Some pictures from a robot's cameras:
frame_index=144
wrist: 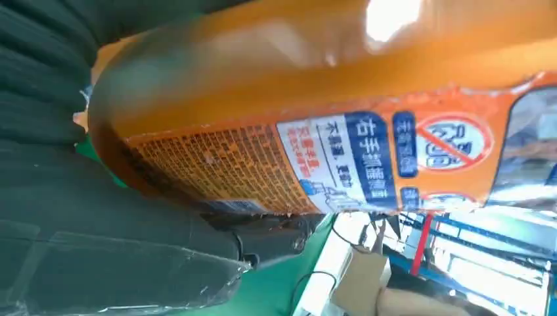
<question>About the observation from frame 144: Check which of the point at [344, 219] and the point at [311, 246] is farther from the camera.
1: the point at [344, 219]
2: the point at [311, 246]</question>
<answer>1</answer>
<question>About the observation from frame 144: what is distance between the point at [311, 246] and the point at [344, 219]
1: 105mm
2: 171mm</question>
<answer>2</answer>
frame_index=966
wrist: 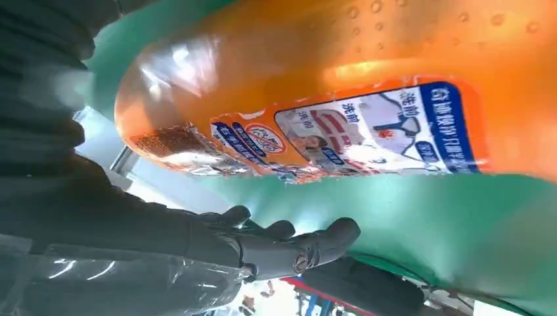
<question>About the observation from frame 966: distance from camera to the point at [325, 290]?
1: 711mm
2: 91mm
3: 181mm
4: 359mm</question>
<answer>1</answer>
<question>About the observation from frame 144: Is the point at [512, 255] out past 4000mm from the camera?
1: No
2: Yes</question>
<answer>1</answer>
